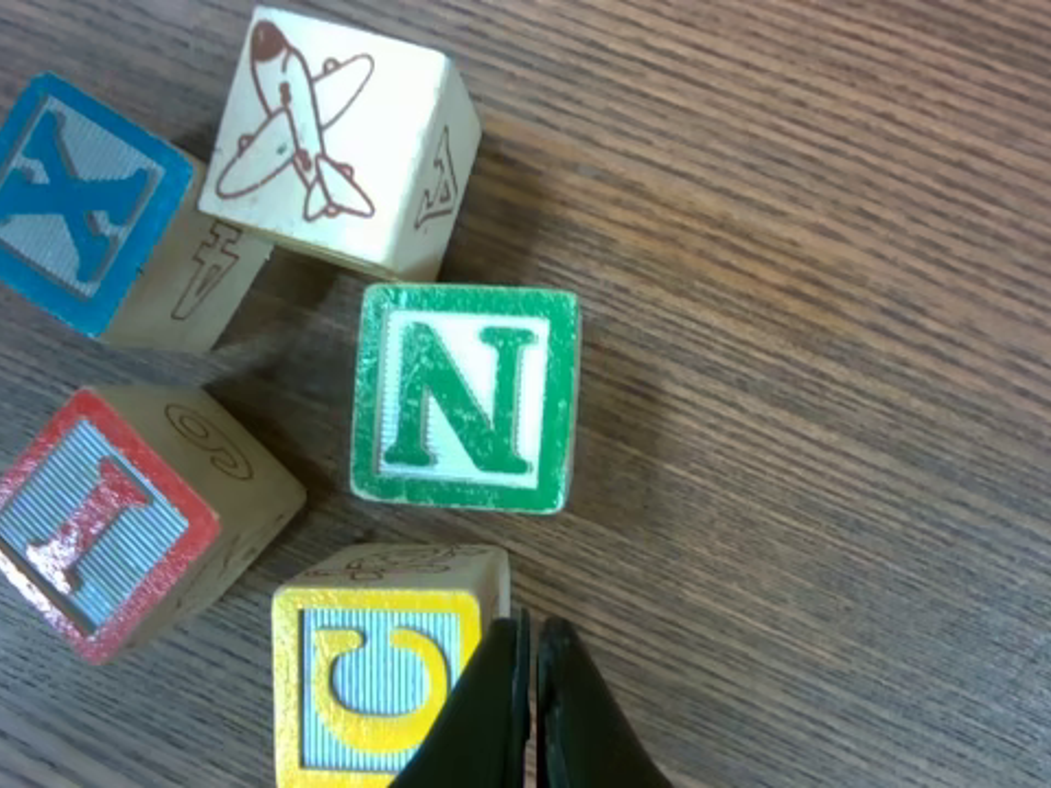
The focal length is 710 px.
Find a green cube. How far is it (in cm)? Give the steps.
Location: (467, 349)
Endpoints: (459, 507), (472, 287)
Size in pixels = sqrt((472 - 459)^2 + (507 - 287)^2) = 220 px
Real size ≈ 3.0 cm
Depth = focal length * real size / size in pixels = 710 * 3.0 / 220 = 9.7 cm
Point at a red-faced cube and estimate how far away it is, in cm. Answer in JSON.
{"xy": [141, 502], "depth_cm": 10.0}
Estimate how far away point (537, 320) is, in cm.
9.4
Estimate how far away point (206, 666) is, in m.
0.130
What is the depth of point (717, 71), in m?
0.123
